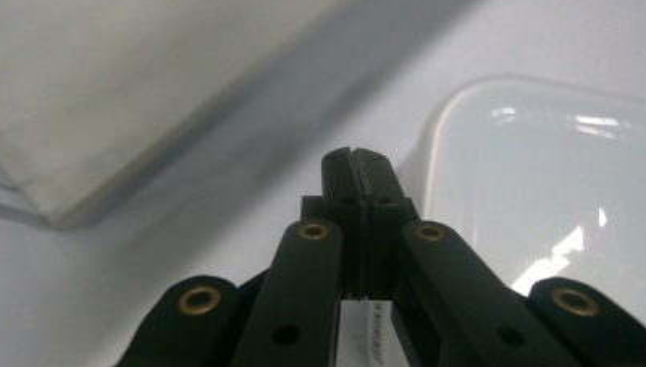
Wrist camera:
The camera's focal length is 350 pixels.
Measured from the camera, the spot at (141, 236) is 13.9 centimetres away.
From where the picture was taken, the spot at (446, 141) is about 16.6 centimetres away.
Weighing the spot at (566, 46) against the spot at (159, 123) for camera distance, the nearer is the spot at (159, 123).
Between the spot at (100, 159) and the spot at (599, 62), the one lying at greater depth is the spot at (599, 62).
From the lens, the spot at (16, 25) is about 14.4 centimetres away.
The Euclidean distance from the spot at (159, 123) to the spot at (599, 62) measures 23.1 centimetres.
